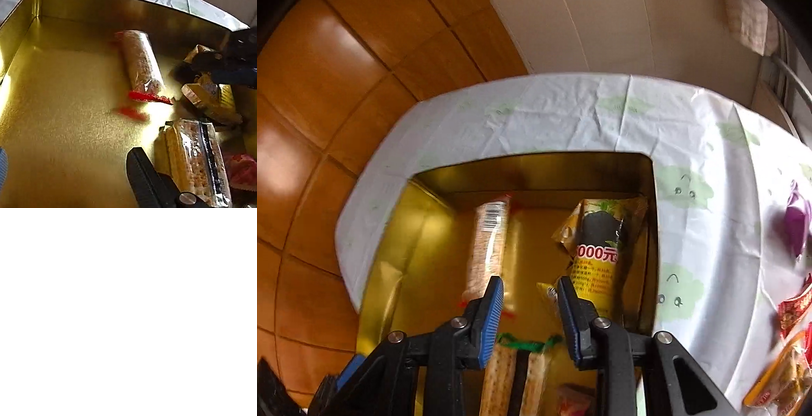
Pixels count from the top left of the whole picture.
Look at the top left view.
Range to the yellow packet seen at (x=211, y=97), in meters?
Somewhere near 0.245 meters.
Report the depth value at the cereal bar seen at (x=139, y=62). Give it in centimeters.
Estimated at 24.0 centimeters.
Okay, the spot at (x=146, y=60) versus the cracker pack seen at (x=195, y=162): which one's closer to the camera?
The cracker pack seen at (x=195, y=162), by the look of it.
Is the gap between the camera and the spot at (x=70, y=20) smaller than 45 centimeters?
Yes.
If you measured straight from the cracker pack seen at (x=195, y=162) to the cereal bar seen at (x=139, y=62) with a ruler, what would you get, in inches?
I get 4.4 inches.
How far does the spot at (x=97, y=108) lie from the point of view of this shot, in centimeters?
That's 22.0 centimeters.
